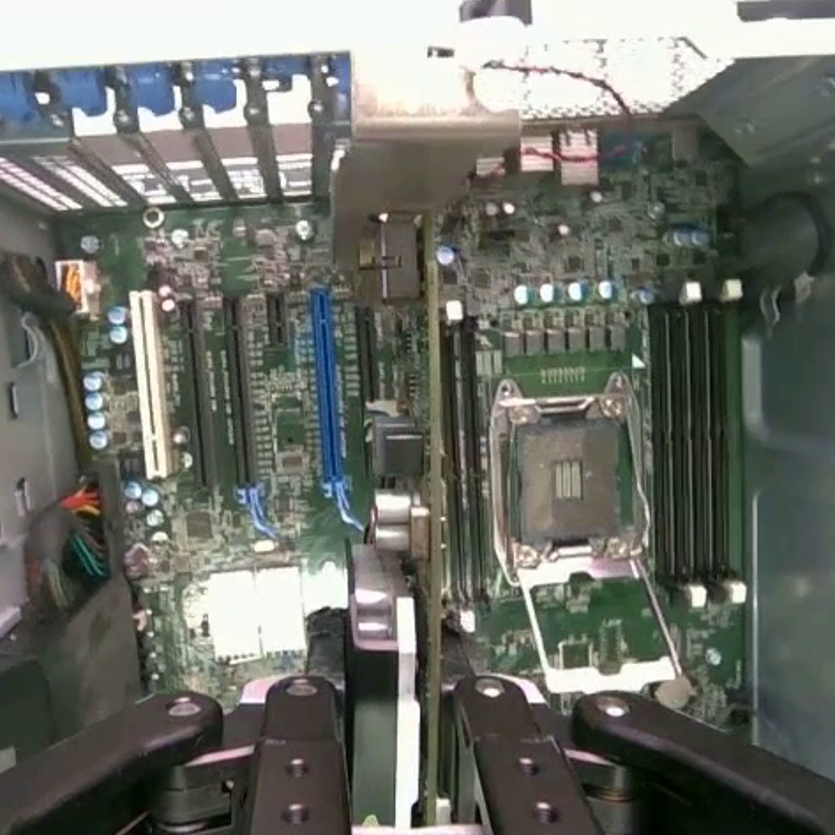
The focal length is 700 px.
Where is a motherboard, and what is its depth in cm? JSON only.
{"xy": [240, 371], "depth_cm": 32.2}
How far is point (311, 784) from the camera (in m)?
0.079
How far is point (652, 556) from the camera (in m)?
0.346
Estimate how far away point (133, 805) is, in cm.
8.9
